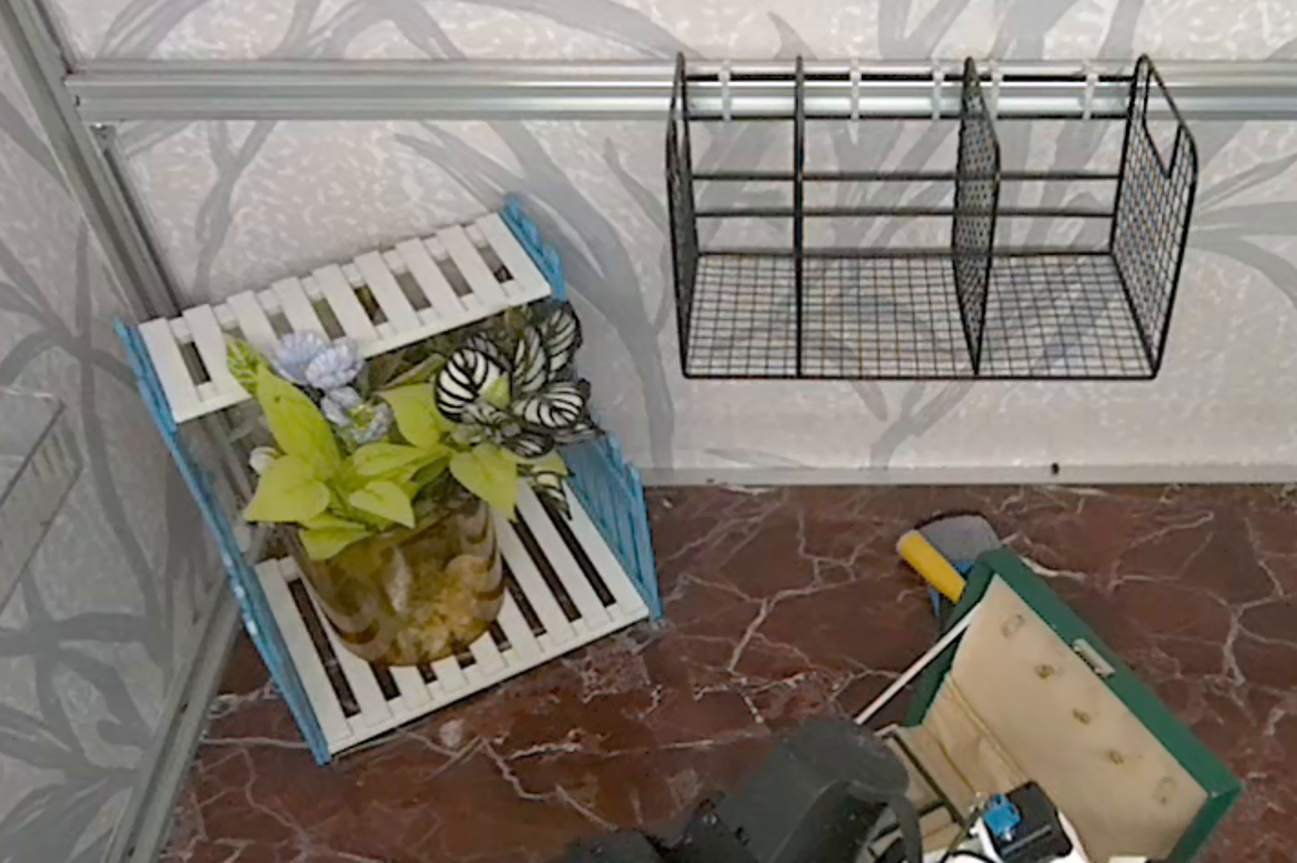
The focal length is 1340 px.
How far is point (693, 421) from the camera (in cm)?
122.8
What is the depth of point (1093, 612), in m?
1.14
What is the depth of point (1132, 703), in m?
0.82
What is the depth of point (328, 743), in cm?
103.2
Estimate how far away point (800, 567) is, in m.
1.17
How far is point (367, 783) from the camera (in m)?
1.03
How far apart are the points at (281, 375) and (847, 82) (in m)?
0.43
